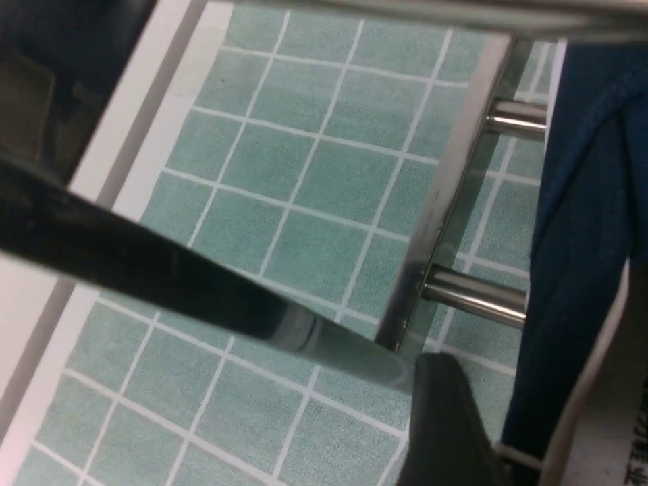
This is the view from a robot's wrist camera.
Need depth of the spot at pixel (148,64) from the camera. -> 36.5 cm
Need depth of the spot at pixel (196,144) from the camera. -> 33.0 cm
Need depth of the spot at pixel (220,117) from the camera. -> 33.0 cm
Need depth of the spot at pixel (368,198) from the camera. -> 27.9 cm
